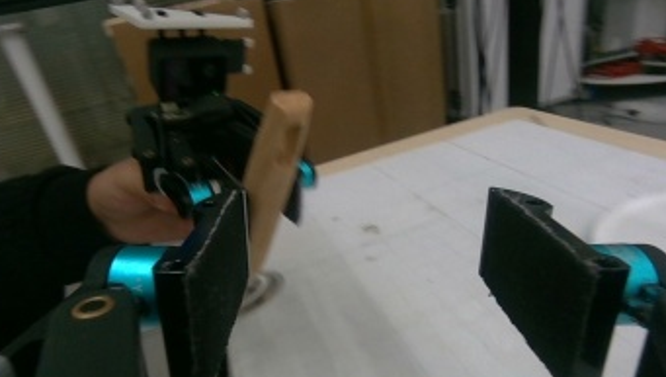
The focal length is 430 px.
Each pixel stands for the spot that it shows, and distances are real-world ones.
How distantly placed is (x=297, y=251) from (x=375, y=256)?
0.086 meters

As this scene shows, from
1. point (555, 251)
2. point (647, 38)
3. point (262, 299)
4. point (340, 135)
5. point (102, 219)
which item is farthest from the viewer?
point (647, 38)

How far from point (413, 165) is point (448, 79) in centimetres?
180.0

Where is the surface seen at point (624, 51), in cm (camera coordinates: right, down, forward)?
(177.4, -83.3, 264.6)

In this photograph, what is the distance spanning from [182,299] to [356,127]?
197.1 cm

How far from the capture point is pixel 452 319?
12.55 inches

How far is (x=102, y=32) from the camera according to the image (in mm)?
2195

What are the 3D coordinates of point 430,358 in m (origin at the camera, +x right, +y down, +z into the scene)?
(0.067, 0.116, 0.288)

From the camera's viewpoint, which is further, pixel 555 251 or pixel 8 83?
pixel 8 83

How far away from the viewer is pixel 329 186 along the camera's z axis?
582mm

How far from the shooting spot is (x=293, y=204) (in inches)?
7.72

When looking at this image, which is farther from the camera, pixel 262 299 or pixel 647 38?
pixel 647 38

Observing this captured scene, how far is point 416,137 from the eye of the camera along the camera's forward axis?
2.450ft

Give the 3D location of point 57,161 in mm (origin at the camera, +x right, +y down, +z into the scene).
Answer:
(-1501, -149, 2267)

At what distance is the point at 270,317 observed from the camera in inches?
14.00

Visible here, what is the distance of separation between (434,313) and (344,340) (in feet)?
0.239

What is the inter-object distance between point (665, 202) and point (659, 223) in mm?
41

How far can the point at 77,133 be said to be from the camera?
2.301m

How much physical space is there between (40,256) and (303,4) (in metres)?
1.655

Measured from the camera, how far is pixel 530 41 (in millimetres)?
1398

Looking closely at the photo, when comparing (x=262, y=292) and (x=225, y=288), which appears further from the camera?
(x=262, y=292)

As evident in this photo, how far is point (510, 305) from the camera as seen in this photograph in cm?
9.0

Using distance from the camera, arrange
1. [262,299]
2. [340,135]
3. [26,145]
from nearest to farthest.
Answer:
1. [262,299]
2. [340,135]
3. [26,145]
